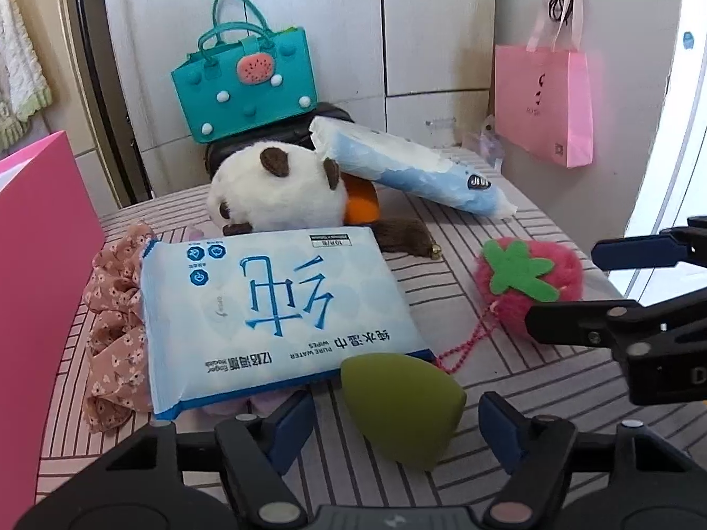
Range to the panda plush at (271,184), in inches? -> 7.5 in.
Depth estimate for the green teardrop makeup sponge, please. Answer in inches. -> 5.5 in.
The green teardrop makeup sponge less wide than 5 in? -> Yes.
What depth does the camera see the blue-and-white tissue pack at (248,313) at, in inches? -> 6.2 in.
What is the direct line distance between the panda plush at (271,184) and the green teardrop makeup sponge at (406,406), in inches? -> 5.1 in.
